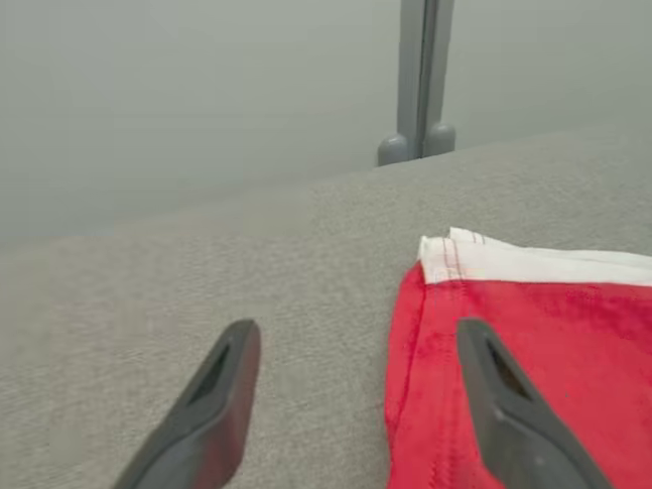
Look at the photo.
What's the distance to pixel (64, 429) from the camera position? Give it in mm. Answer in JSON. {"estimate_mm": 189}
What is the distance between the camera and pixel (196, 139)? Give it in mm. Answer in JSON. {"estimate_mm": 570}
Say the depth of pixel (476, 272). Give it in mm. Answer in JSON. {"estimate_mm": 212}
